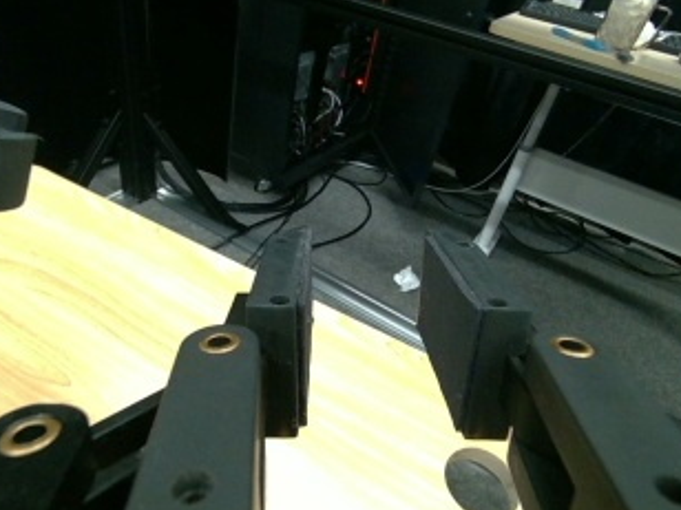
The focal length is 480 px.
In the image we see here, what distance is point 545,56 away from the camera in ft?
2.660

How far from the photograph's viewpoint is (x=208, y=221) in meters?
1.511

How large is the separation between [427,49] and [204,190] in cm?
82.6

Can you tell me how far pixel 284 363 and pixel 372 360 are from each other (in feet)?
1.064

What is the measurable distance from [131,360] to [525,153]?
1.314 m

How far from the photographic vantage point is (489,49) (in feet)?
2.736

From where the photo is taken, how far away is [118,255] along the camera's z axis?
1.442 ft

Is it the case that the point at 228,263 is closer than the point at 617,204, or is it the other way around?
the point at 228,263

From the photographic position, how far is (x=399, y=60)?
1.787 m

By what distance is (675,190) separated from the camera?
163.8 centimetres

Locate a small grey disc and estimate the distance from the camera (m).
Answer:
(478,480), 0.325 m

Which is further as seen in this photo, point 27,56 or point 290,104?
point 290,104

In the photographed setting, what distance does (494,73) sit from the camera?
1.750m

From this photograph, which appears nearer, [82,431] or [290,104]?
[82,431]

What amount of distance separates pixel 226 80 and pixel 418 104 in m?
0.610

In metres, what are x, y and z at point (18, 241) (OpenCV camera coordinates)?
(-0.295, -0.012, 0.431)

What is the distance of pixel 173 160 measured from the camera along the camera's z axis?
139.8 centimetres

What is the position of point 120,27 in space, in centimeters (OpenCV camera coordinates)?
(-54.8, -56.8, 117.5)
